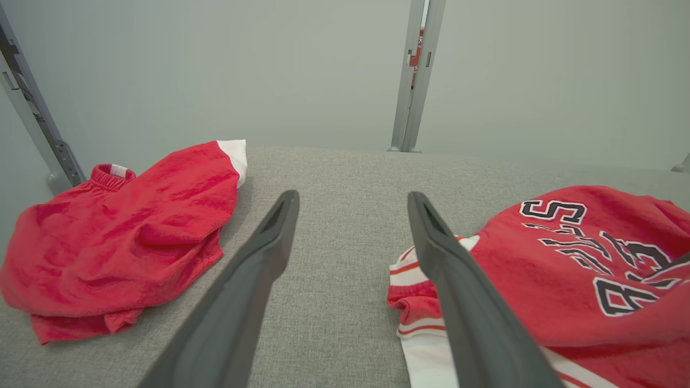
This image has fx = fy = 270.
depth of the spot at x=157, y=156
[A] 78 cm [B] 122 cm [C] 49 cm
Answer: A
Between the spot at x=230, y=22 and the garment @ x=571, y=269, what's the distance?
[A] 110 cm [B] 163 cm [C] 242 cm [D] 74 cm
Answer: D
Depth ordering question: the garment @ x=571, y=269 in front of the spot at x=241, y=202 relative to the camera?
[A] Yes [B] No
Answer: A
